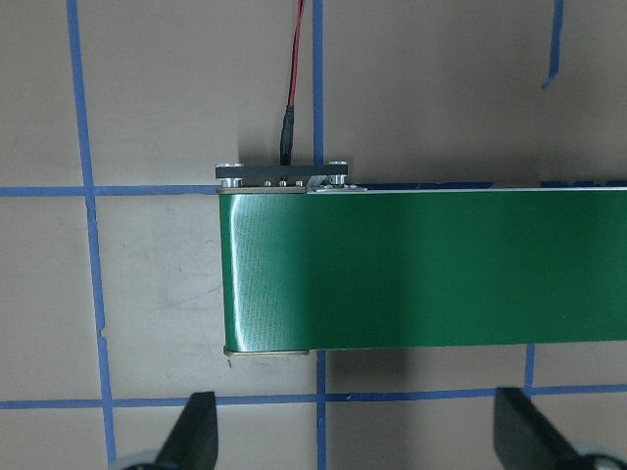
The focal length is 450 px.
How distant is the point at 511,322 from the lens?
1.437 feet

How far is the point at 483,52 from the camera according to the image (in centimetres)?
46.5

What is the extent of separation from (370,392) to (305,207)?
0.246 metres

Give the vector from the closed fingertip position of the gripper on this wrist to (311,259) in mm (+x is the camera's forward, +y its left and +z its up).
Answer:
(259, 18, 35)

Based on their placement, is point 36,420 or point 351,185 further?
point 36,420

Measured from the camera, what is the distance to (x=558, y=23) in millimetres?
464

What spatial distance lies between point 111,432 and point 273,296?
0.906 ft

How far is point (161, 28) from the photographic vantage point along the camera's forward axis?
1.470ft

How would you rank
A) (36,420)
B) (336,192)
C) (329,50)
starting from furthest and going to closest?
(36,420) → (329,50) → (336,192)

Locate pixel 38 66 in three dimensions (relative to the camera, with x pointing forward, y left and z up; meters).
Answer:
(0.449, 0.278, 0.168)

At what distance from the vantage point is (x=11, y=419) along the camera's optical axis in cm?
51.1

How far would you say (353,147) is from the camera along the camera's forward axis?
18.73 inches

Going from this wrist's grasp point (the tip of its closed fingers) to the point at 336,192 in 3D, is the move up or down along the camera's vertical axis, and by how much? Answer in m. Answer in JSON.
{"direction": "up", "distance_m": 0.097}

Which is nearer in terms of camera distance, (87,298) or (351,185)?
(351,185)

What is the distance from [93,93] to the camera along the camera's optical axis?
0.456 m

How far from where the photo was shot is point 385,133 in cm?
47.5

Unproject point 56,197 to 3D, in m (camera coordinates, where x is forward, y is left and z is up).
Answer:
(0.472, 0.273, 0.039)

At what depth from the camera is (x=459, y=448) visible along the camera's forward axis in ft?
1.771

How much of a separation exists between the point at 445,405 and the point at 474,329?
0.143m

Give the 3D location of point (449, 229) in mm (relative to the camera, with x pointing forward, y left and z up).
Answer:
(420, -122, 4)

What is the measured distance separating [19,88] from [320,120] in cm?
30.5

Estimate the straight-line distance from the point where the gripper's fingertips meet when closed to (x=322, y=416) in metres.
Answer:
0.395

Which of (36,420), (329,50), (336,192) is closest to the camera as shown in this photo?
(336,192)

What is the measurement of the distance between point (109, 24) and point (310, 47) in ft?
0.653

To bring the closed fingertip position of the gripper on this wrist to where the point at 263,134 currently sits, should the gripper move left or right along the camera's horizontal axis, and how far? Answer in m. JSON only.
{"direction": "left", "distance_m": 0.069}

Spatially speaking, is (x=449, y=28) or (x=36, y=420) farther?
(x=36, y=420)

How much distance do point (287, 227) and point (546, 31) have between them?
33.5 cm
